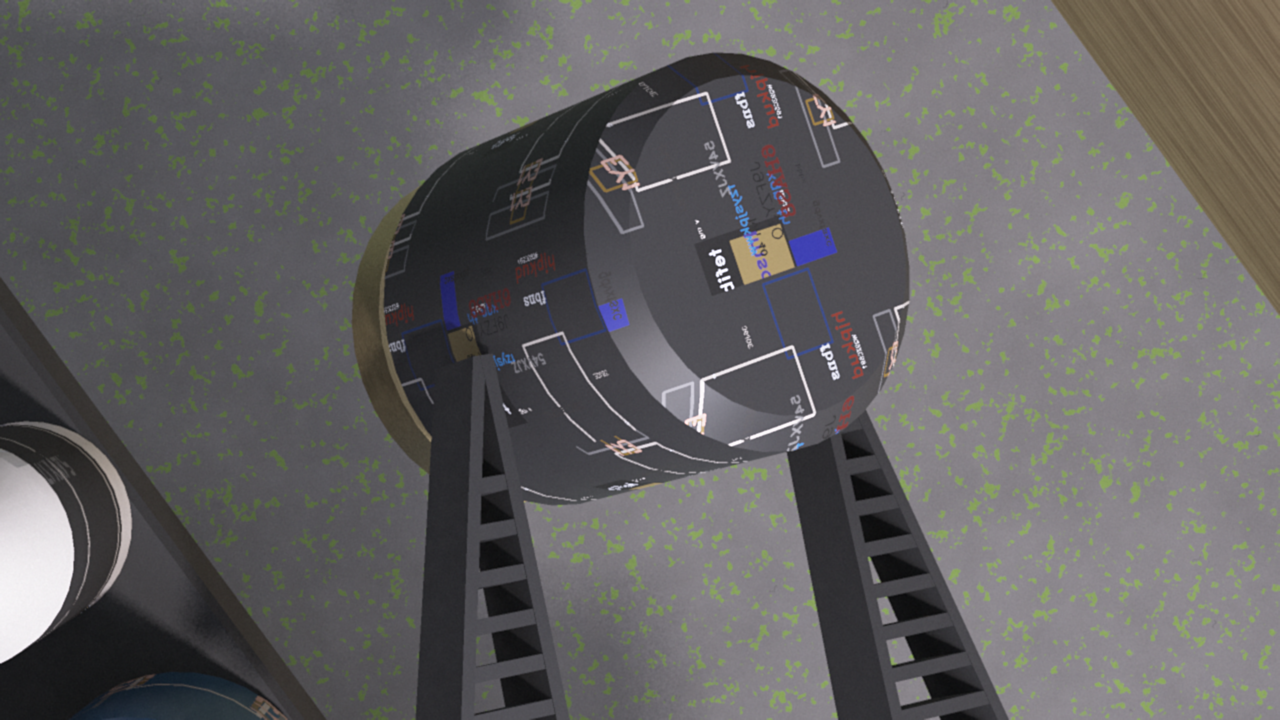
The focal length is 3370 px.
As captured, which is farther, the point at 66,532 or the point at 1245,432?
the point at 1245,432

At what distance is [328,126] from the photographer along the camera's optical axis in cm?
143.7

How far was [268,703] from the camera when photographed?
0.76 metres

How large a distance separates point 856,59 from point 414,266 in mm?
784

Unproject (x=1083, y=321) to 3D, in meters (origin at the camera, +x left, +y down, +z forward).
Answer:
(-0.190, -0.016, 1.440)

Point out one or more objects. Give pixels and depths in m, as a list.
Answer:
- jar [646, 280]: 0.621 m

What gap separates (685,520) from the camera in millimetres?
1442

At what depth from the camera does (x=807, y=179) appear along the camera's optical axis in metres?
0.65

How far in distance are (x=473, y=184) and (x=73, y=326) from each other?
2.633 feet

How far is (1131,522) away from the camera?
144.2 cm

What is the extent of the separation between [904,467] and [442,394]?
803 millimetres

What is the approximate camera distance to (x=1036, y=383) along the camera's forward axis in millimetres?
1440

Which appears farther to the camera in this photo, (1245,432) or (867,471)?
(1245,432)

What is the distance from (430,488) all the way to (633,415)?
46 mm

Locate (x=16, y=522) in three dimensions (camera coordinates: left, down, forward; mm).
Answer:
(123, 32, 665)

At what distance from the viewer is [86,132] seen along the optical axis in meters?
1.44

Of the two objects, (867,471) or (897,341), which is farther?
(867,471)

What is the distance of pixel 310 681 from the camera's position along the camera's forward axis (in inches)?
56.87
